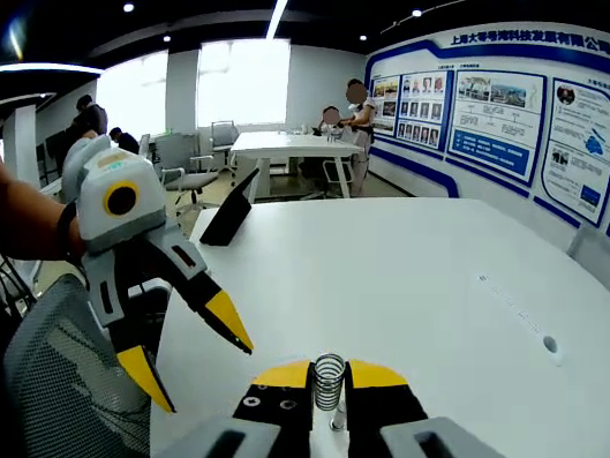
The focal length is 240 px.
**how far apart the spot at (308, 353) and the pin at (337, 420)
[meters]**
0.109 m.

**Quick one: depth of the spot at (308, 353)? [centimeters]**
27.4 cm.

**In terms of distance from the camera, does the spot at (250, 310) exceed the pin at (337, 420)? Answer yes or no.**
Yes.

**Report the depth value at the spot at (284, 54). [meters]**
3.711 m.

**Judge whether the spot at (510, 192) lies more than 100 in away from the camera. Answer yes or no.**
No.

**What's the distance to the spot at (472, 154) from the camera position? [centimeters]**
206.0 cm.

